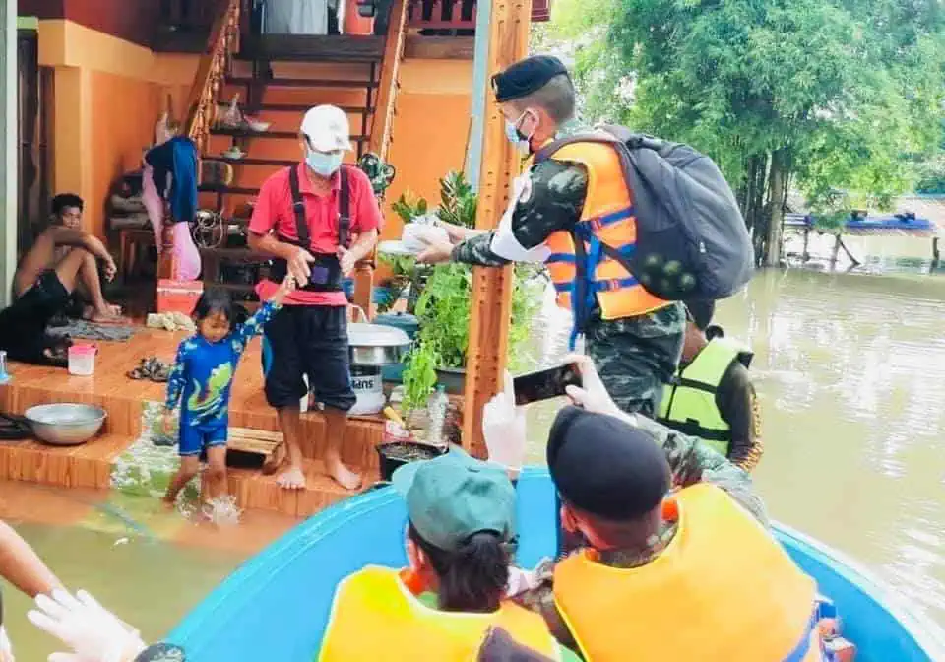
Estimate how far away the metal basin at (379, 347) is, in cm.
508.2
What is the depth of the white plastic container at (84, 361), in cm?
561.7
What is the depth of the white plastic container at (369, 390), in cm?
515.6
